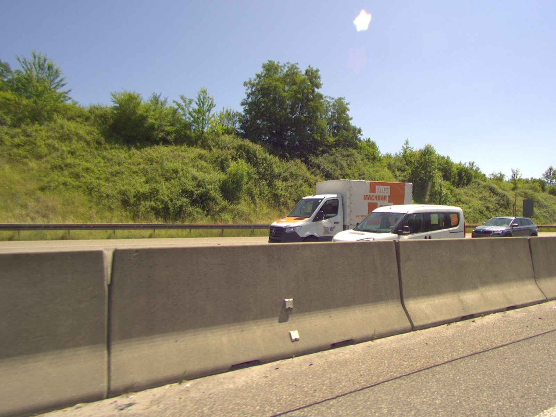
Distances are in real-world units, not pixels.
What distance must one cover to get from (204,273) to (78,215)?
21056 mm

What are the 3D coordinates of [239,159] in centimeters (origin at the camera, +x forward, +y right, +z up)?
(3194, -352, 438)

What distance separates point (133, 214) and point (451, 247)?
21.2m

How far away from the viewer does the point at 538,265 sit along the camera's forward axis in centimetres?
633

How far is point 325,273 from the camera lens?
161 inches

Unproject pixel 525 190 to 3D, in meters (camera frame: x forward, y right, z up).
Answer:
(50.15, 37.70, 2.67)

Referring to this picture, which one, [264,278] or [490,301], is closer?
[264,278]

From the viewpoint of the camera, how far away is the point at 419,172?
131 ft

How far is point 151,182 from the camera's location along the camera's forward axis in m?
23.8

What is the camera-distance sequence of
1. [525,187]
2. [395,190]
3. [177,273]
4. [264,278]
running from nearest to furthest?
[177,273] → [264,278] → [395,190] → [525,187]

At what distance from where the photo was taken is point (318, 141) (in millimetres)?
37734

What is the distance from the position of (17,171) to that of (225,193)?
529 inches

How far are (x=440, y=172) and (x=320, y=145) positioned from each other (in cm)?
1880

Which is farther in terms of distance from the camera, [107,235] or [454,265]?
[107,235]

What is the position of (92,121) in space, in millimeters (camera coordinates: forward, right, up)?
(32565, -17013, 7717)

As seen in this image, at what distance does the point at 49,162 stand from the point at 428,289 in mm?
26961

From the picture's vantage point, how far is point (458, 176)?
158 feet

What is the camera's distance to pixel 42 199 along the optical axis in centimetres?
2125

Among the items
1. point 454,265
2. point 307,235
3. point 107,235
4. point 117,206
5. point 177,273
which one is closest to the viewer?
point 177,273

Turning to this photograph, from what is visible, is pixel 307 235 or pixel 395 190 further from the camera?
pixel 395 190

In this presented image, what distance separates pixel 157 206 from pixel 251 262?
2082 centimetres

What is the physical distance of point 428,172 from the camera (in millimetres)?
38654

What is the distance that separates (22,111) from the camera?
30322 mm
